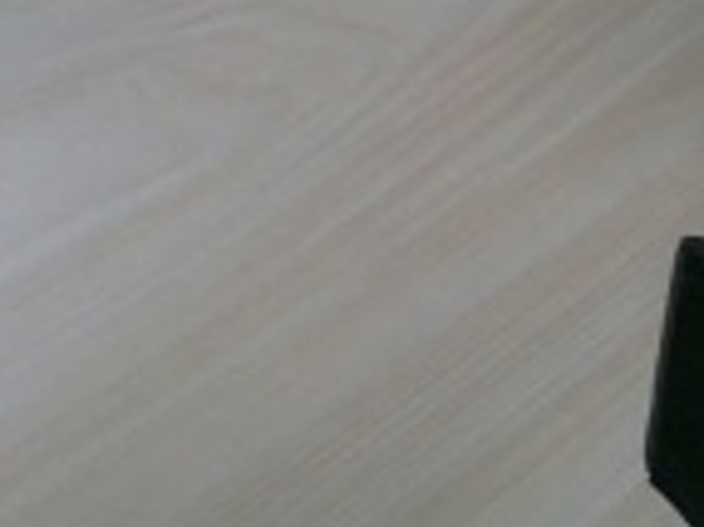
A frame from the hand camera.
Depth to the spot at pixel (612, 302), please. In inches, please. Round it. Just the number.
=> 12
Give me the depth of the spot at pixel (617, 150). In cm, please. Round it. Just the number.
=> 32
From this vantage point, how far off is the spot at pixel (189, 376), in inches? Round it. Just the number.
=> 9
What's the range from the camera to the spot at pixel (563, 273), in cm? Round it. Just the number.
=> 29
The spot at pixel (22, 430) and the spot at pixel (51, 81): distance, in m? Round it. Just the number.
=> 0.08
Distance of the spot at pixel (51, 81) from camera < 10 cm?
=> no
